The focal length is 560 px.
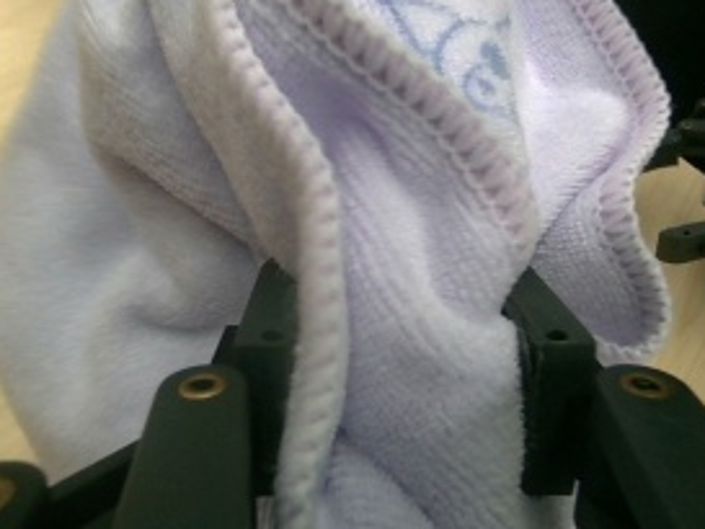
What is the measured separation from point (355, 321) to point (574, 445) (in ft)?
0.115

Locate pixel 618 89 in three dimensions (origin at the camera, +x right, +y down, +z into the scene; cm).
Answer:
(5.8, -3.8, 12.3)

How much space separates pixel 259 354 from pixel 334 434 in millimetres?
15

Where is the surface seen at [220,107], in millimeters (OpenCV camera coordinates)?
(-20, -24, 83)

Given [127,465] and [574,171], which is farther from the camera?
[574,171]

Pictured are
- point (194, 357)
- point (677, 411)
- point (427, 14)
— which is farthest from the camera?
point (194, 357)

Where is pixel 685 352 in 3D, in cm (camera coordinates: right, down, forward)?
(20.8, 5.5, 35.4)

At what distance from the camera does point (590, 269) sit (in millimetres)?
103

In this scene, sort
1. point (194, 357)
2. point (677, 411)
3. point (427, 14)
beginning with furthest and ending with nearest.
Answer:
point (194, 357)
point (427, 14)
point (677, 411)

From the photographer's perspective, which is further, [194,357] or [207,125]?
[194,357]

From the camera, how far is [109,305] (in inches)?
4.53

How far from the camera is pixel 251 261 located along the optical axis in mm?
114

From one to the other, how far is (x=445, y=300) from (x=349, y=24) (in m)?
0.041

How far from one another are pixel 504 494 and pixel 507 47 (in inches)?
2.83

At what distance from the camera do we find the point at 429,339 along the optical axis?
0.253 feet

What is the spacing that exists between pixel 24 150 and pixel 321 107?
8.8cm

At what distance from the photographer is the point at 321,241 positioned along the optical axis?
3.04 inches

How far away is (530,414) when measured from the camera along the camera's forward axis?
0.078 meters

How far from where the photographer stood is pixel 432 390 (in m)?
0.078

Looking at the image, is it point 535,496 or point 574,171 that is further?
point 574,171

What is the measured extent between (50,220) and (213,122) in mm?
59

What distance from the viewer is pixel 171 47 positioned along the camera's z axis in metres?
0.085

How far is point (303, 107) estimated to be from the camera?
0.082 meters
